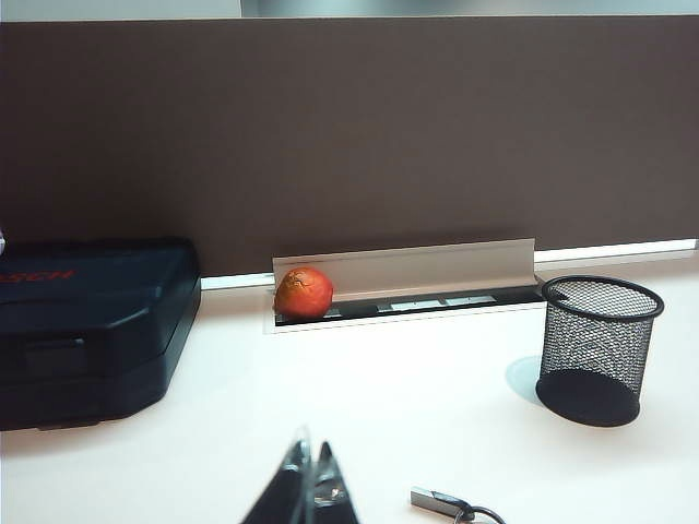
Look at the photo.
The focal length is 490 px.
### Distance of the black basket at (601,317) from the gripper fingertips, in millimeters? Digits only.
337

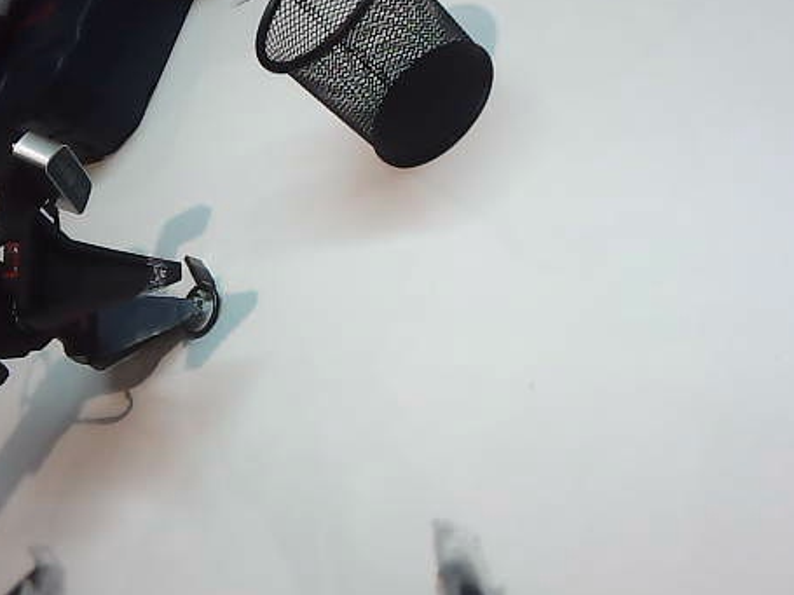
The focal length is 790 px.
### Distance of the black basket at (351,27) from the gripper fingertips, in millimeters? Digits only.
315

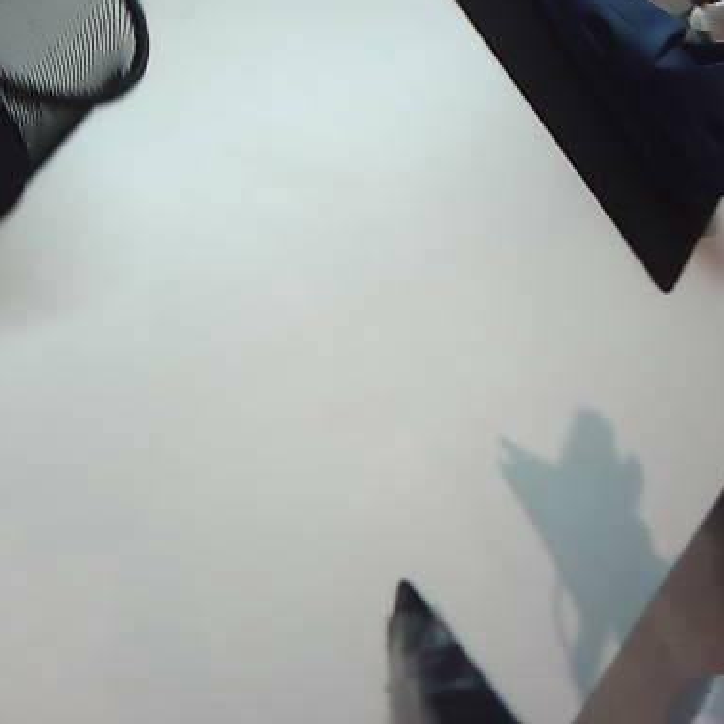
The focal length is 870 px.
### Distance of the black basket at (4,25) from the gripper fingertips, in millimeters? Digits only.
297

